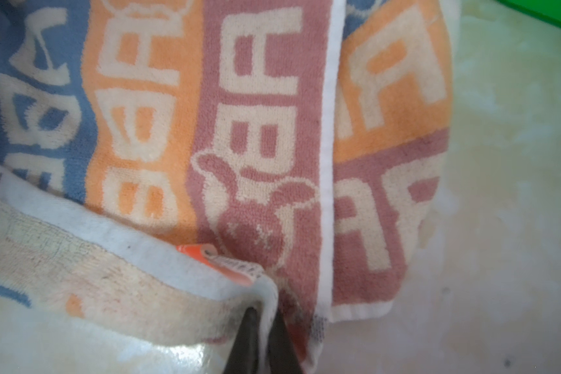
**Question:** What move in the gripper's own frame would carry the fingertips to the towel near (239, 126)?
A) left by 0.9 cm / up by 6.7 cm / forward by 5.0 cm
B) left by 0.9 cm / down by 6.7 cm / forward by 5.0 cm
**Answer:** A) left by 0.9 cm / up by 6.7 cm / forward by 5.0 cm

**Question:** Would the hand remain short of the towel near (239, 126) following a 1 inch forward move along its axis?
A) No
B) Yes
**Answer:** B) Yes

